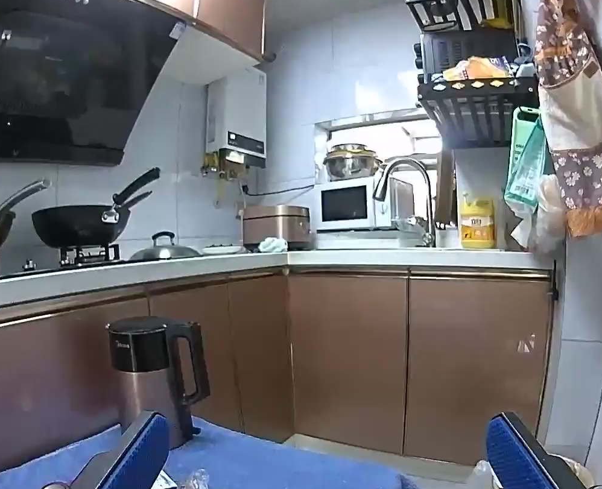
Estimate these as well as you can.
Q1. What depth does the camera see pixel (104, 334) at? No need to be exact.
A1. 72 cm

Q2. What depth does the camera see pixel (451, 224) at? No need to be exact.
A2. 158 cm

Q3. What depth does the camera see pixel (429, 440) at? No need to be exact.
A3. 107 cm

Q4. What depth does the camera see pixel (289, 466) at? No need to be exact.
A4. 54 cm

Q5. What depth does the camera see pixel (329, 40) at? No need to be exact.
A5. 189 cm

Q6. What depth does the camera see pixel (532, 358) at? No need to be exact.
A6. 91 cm

